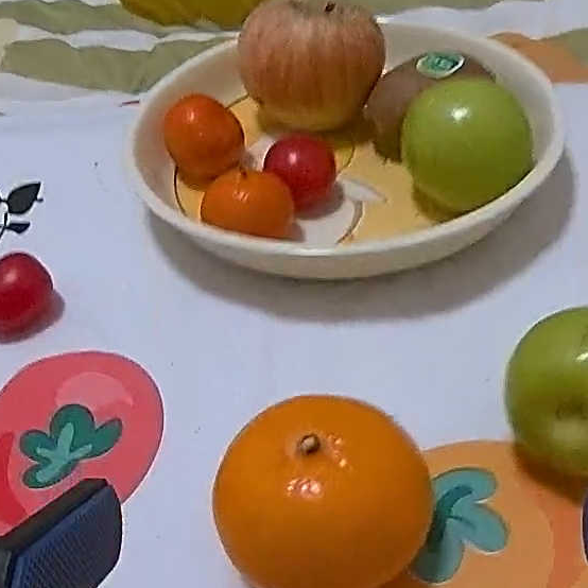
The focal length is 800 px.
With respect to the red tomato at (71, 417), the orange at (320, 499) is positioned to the right in the frame.
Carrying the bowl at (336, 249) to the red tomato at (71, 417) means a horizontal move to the left in the frame.
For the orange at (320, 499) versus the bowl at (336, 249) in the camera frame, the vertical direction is down.
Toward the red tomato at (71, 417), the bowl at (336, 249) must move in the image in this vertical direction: down.
